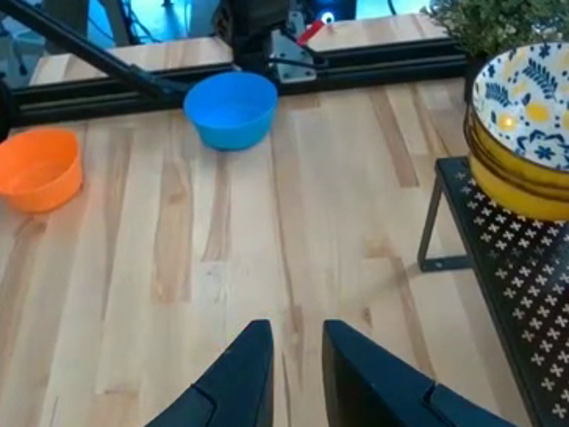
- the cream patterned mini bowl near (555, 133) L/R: right
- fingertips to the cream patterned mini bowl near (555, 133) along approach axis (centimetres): 27.4
